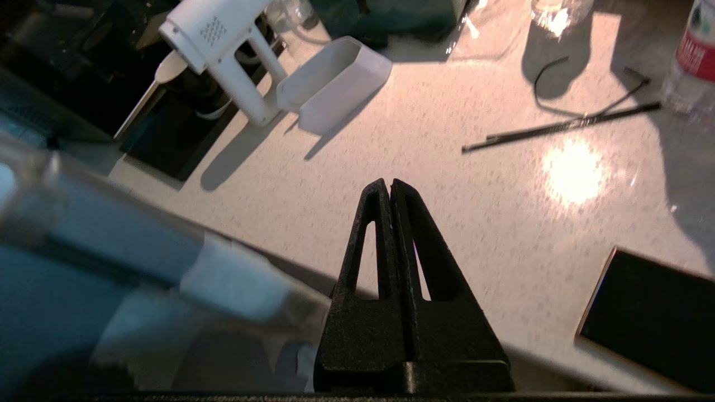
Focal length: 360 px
Question: Compute the depth of pixel (557, 319) in camera coordinates.
Answer: It's 306 millimetres away.

Question: Measured from the camera, is pixel (672, 375) farther than pixel (421, 39)?
Answer: no

Question: Looking at this photo, what's the depth of pixel (318, 76)?
Answer: Depth: 567 millimetres.

Question: Is pixel (95, 42) nearer the camera than pixel (175, 33) is?
Answer: no

Question: How far off is pixel (248, 101) from whoever took this picture?
Answer: 585 millimetres, roughly.

Question: I need the actual distance from pixel (248, 101) to pixel (672, 375), not the on-screen one.
Answer: 594 millimetres or so.

